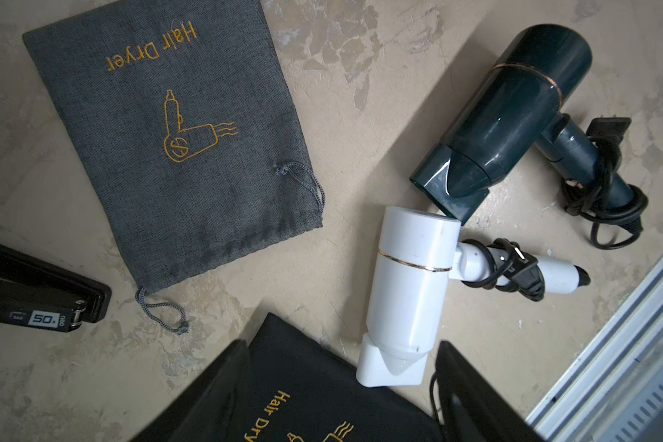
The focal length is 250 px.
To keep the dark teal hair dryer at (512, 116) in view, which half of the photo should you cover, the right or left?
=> left
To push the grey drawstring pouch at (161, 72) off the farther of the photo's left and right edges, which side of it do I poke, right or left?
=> left
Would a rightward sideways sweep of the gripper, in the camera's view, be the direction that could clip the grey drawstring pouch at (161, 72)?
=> no
